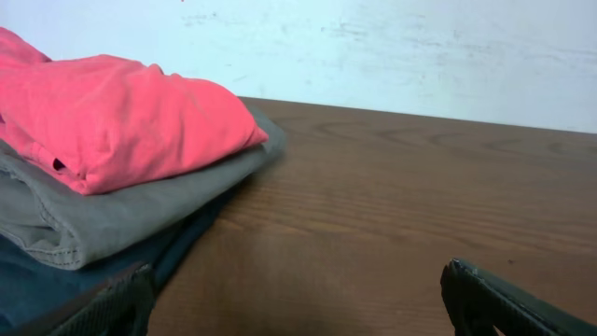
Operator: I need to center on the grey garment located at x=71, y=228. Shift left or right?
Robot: Left.
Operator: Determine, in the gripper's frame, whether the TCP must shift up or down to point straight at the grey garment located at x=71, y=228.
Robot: It's down.
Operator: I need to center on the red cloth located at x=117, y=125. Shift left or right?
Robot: Left.
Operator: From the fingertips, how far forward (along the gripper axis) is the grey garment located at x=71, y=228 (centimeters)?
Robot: Roughly 6.3 cm.
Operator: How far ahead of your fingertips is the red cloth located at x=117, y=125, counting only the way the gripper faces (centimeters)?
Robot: Estimated 12.4 cm.
